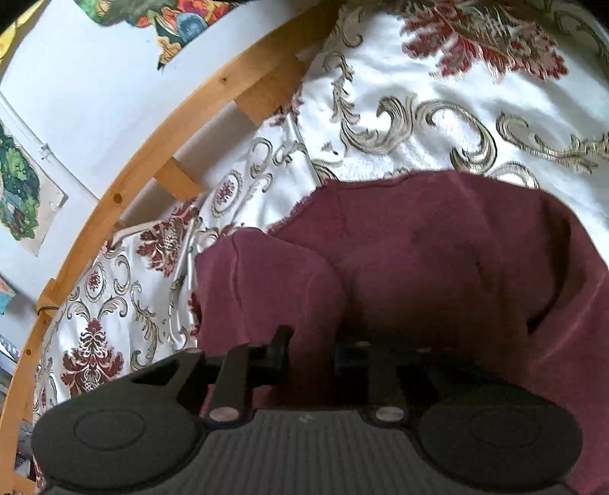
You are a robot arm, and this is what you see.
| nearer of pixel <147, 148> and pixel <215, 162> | pixel <147, 148> |
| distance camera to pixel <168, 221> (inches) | 18.3 |
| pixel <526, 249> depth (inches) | 4.5 |
